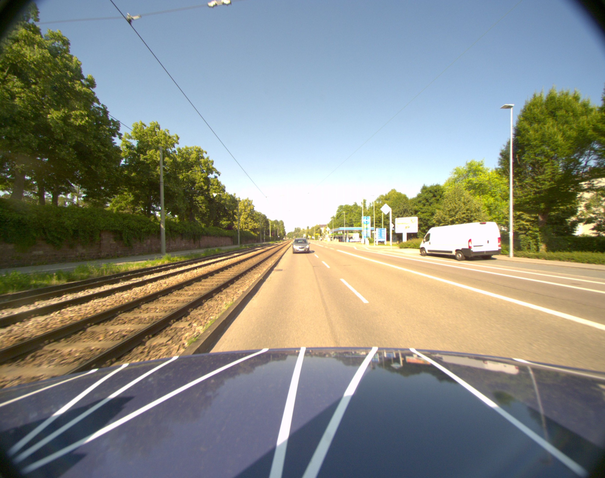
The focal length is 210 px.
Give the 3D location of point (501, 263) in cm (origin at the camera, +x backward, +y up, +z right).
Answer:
(-1299, -137, 1209)

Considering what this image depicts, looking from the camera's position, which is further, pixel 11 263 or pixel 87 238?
pixel 87 238

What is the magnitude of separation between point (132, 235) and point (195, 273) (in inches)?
424

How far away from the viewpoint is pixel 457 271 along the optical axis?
10135mm

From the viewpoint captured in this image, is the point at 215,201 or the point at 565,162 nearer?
the point at 565,162

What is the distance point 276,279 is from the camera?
8.87 m

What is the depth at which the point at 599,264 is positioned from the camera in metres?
10.4

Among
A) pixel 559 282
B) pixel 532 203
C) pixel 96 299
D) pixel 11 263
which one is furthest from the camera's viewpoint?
pixel 532 203

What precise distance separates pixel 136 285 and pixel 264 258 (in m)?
11.0

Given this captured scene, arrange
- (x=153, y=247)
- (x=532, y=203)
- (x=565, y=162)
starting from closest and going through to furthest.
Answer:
(x=565, y=162)
(x=532, y=203)
(x=153, y=247)

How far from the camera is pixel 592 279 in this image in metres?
8.19

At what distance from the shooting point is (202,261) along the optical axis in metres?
15.4

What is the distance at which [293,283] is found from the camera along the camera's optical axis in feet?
25.9

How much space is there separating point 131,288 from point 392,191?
69824 mm

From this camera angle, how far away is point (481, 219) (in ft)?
85.3

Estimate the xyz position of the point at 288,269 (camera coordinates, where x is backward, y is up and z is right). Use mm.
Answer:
(-11439, -1531, -813)

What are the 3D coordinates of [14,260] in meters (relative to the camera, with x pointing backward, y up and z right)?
(-10.27, -0.93, -13.96)

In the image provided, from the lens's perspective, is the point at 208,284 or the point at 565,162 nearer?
the point at 208,284

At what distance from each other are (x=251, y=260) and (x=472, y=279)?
45.9ft

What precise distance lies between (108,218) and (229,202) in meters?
31.6

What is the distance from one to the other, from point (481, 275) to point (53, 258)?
21.7 metres

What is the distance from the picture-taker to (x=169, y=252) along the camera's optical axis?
2157cm

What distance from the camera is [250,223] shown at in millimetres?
70212
